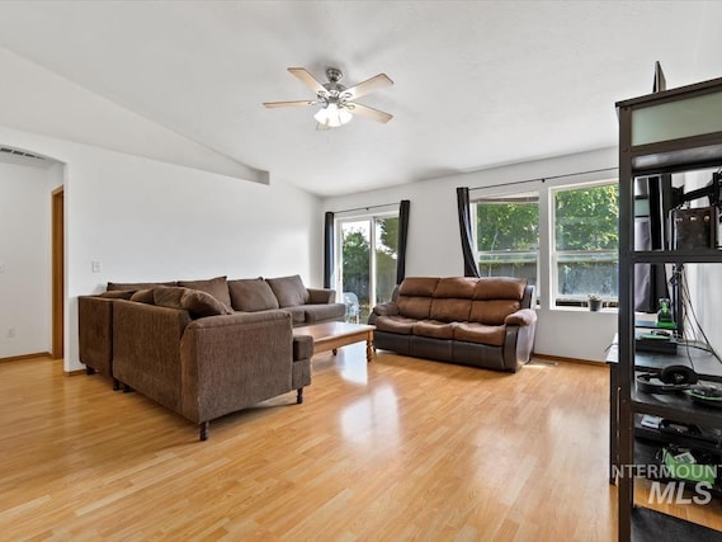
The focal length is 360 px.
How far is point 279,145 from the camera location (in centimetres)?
481

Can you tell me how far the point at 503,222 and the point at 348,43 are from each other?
304 cm

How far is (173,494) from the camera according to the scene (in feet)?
5.78

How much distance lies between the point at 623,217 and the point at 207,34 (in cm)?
334

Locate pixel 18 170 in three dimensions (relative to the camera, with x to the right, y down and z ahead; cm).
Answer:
(-427, -125, 445)

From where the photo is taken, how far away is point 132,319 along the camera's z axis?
2804 millimetres

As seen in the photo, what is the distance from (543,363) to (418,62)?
341cm

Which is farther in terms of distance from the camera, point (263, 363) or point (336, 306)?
point (336, 306)

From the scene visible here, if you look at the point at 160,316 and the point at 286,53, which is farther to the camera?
the point at 286,53

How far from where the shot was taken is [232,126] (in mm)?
4461

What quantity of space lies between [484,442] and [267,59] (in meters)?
3.47

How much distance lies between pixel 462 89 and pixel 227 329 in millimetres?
2799

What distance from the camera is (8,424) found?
258cm

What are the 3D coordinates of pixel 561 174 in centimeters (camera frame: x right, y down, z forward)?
(236, -113, 428)

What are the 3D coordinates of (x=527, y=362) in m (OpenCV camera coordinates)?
(1.90, 1.04, 4.16)

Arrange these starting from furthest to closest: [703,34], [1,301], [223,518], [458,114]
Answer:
1. [1,301]
2. [458,114]
3. [703,34]
4. [223,518]

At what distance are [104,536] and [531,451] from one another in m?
2.19

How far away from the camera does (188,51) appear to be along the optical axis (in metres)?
3.23

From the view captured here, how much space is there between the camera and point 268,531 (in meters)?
1.51

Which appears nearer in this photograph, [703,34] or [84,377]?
[703,34]

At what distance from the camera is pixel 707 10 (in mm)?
2137

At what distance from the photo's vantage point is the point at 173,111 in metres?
4.30

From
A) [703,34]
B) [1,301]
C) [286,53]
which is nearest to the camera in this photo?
[703,34]
